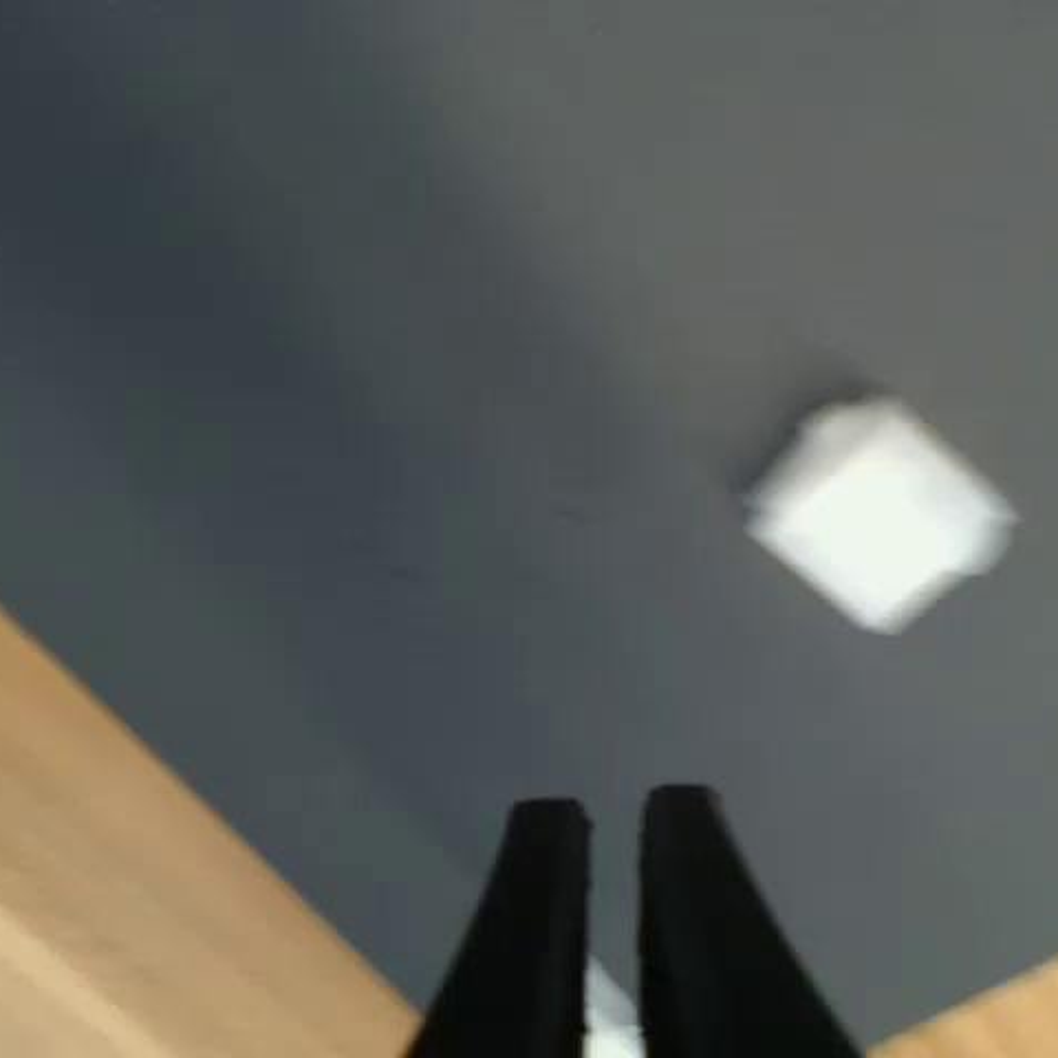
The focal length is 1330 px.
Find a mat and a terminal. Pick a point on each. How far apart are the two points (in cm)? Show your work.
Mat: pixel (395, 333), depth ≈ 17.3 cm
Terminal: pixel (880, 514), depth ≈ 18.1 cm
Difference in the image plane ≈ 6.9 cm
Depth difference = 18.1 − 17.3 = 0.8 cm
Distance = √(difference in the image plane² + depth difference²) = √(6.9² + 0.8²) = 6.9 cm
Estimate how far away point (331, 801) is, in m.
0.207
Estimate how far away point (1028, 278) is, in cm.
17.3
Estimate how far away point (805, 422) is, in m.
0.181
